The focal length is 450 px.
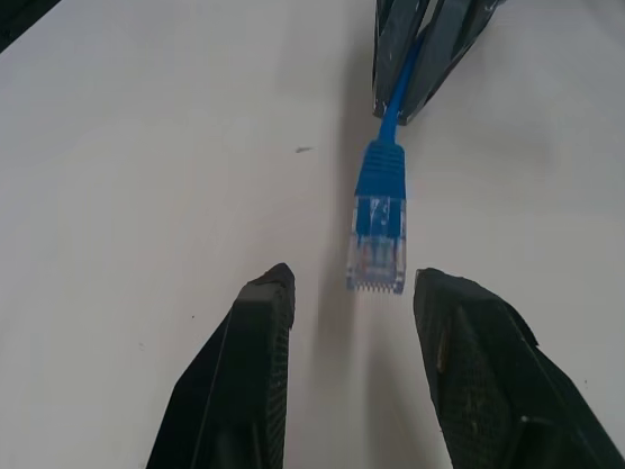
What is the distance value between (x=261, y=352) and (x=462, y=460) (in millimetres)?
39

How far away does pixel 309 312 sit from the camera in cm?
14.9

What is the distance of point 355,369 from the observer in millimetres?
137

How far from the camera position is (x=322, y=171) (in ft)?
0.609

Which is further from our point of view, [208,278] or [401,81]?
[208,278]

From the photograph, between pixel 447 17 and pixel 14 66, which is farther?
pixel 14 66

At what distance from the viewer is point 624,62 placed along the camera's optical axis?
0.218m

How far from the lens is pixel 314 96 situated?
21.3 centimetres

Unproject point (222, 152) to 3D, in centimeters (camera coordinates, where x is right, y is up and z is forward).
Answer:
(-3.9, 3.6, 19.5)

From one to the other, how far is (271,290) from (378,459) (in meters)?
0.061

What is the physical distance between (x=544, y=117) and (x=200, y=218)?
15.6 centimetres

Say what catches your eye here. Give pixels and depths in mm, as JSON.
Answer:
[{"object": "plug", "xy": [377, 237], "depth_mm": 96}]

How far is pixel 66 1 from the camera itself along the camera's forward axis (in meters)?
0.279

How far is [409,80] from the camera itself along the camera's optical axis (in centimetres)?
11.8

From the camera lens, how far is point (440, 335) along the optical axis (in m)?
0.085

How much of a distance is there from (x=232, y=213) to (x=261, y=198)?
13mm

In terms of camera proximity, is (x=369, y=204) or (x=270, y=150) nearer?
(x=369, y=204)

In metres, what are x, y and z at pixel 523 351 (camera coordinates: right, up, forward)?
(0.032, -0.018, 0.065)
